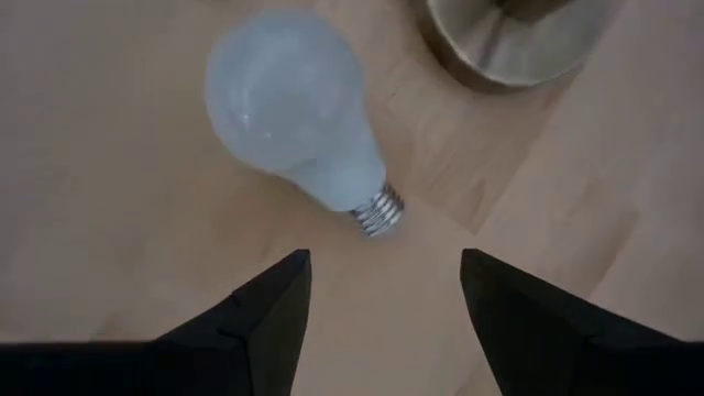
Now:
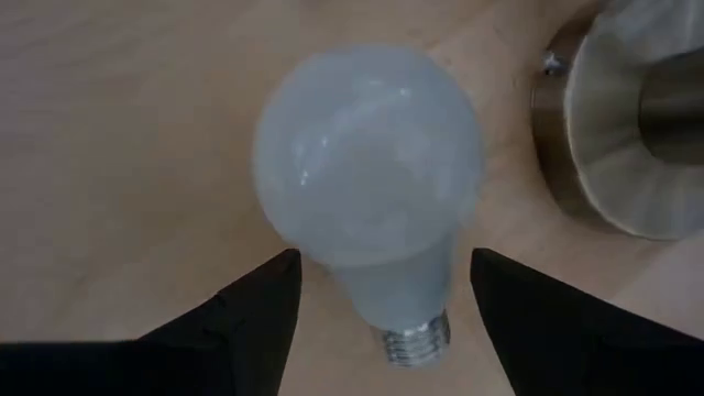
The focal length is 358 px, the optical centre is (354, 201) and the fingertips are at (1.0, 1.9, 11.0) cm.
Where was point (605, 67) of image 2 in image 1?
out of view
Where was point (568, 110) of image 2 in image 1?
[434, 11]
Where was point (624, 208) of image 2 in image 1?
[515, 69]
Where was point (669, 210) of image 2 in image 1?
[549, 54]
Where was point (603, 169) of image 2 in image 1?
[479, 45]
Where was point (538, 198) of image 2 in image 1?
[446, 87]
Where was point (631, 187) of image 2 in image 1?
[517, 50]
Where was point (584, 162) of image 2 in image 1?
[462, 45]
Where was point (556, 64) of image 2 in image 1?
out of view
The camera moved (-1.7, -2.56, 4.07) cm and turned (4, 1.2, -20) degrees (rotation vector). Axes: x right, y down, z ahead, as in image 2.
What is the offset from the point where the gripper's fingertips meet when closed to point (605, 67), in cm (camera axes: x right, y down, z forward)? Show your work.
Same point in image 1: out of view, so can't triangulate
Depth ≈ 12.3 cm
Right of the camera ≈ 8.8 cm
Down from the camera ≈ -4.7 cm
Offset = (right, down, depth) - fingertips = (8.8, -4.7, 12.3) - (1.0, 1.9, 11.0) = (7.8, -6.6, 1.3) cm
If I closed now, would that point be between the fingertips? no
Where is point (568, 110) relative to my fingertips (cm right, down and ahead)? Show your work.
Same point in image 1: (434, 11)
Lens distortion: small
Without the rotation = (434, 11) rotated by (-4, -1.2, 20) degrees = (478, 78)
Parallax in x = 478 - 568 = -90 px
Pixels from centre = 478 - 354 = 124 px
Depth = (focal length × move right - pixels from centre × move ahead) / parallax = (358 × (-1.7) - 124 × 4.07) / (-90) = (-608.6 - 504.68) / (-90) = -1113.28 / (-90) = 12.4 cm
Right of the camera = (x - centre x) × depth / focal length = (568 - 354) × 12.4 / 358 = 7.4 cm
Down from the camera = (y - centre y) × depth / focal length = (110 - 201) × 12.4 / 358 = -3.2 cm
Offset = (right, down, depth) - fingertips = (7.4, -3.2, 12.4) - (1.0, 1.9, 11.0) = (6.4, -5.1, 1.4) cm
If I closed now, would that point be between the fingertips? no
